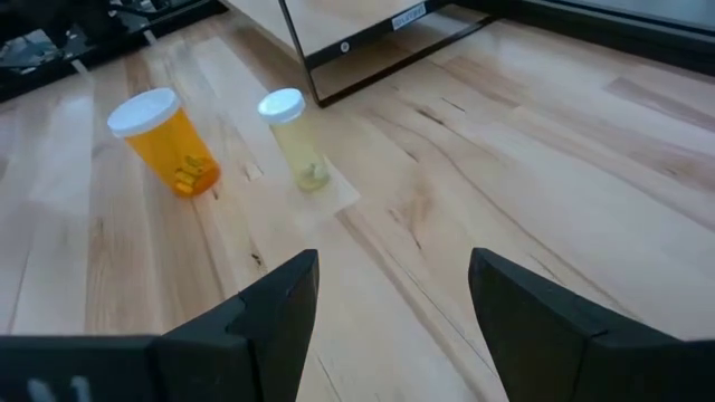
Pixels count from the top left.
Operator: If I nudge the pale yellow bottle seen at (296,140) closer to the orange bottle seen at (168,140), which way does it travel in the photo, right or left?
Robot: Left.
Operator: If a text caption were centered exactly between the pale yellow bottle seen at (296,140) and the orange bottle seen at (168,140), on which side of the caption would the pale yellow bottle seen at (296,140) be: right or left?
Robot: Right.
